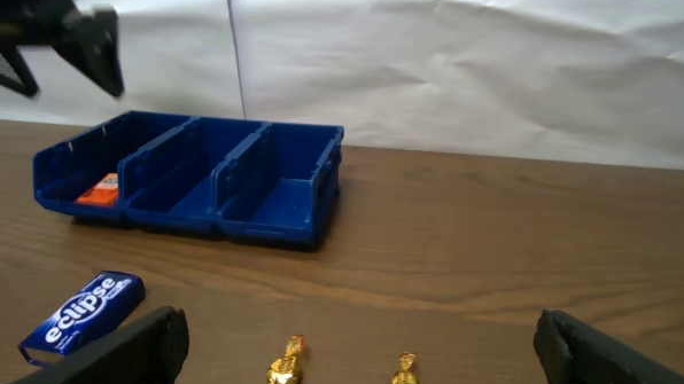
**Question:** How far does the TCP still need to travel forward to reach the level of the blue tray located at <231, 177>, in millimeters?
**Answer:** 267 mm

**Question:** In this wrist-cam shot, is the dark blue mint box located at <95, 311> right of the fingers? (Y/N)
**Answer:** N

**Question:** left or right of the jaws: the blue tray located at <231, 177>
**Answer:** left

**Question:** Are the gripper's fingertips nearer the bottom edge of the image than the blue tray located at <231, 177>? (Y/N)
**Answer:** Y

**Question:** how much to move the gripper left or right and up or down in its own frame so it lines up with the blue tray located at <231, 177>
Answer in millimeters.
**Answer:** left: 141 mm, down: 89 mm

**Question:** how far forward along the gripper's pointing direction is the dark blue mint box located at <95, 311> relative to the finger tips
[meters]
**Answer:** 0.129 m

